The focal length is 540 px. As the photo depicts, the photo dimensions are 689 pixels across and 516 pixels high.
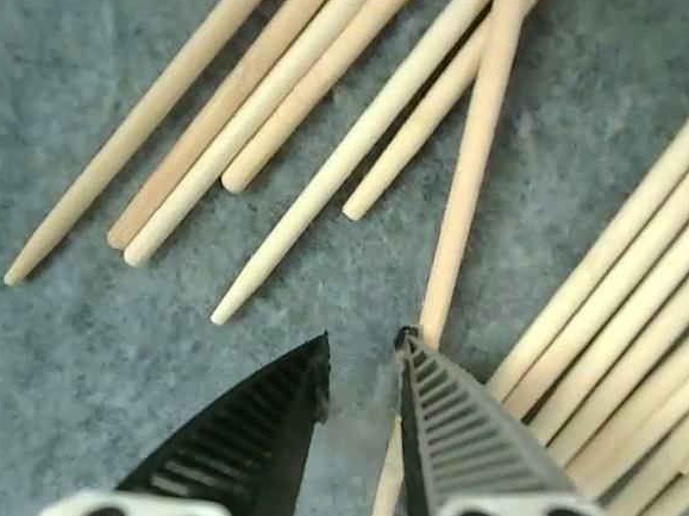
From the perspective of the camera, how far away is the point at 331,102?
118mm

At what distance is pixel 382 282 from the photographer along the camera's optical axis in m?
0.129

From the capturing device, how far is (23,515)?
172 millimetres

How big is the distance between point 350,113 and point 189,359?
3.04 inches

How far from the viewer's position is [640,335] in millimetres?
124

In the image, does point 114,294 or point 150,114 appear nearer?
point 150,114

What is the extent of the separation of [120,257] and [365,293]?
6.3 centimetres

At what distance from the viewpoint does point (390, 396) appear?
138mm

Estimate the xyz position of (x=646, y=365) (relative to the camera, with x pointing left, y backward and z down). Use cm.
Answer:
(-6.9, -12.3, 2.5)

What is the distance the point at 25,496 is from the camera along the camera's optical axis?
0.169m

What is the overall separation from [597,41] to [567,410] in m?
0.083

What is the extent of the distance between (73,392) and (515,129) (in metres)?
0.137

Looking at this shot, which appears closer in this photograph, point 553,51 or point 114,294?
point 553,51

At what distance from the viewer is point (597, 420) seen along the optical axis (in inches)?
5.09

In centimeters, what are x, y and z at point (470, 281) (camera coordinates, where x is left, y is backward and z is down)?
(-3.0, -12.6, 0.5)

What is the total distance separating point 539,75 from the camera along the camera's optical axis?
111 millimetres

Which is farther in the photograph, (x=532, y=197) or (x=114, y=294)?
(x=114, y=294)

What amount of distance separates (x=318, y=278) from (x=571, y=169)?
0.062 metres

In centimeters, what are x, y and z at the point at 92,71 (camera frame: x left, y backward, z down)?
(5.8, -12.4, -4.2)

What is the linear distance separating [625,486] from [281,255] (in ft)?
0.340

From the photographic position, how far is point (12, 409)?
15.9cm
